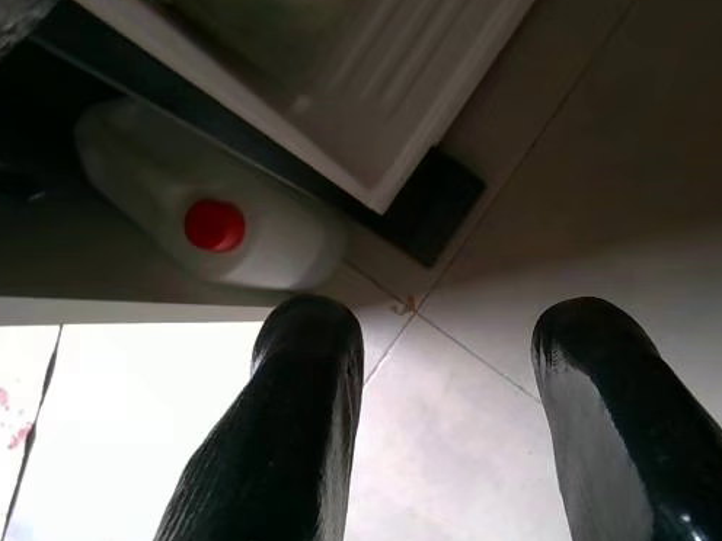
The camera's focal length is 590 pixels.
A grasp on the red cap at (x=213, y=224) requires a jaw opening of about 4.5cm.
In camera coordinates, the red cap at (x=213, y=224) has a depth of 44.5cm.
